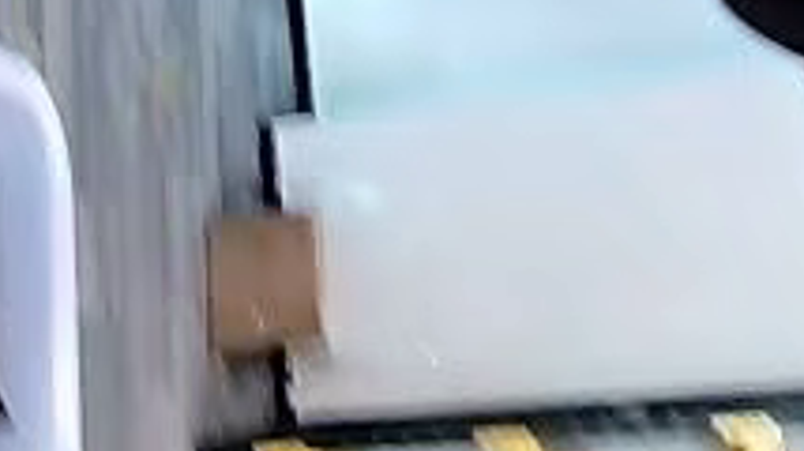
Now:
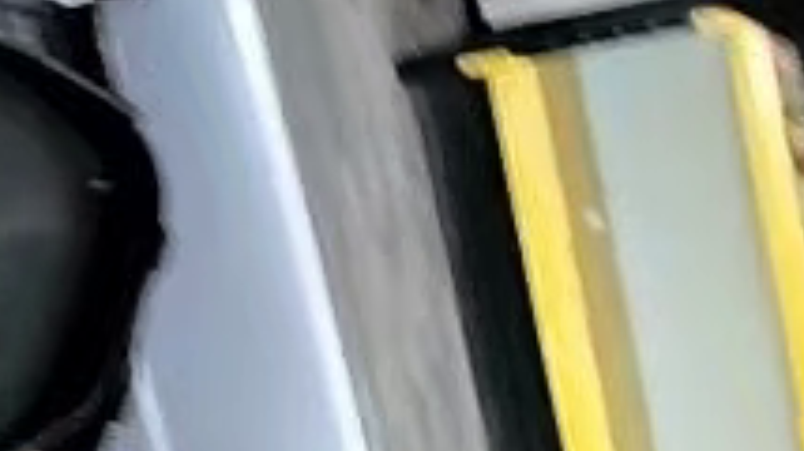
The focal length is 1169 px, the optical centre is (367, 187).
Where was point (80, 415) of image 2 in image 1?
out of view
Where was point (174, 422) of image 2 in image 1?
out of view
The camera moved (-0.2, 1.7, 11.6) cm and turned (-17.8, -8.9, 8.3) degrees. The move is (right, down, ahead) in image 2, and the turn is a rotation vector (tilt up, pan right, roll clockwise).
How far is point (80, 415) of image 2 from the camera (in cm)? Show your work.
In image 1: out of view, so can't triangulate
Depth ≈ 35.4 cm
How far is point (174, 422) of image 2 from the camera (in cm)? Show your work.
In image 1: out of view, so can't triangulate
Depth ≈ 43.1 cm
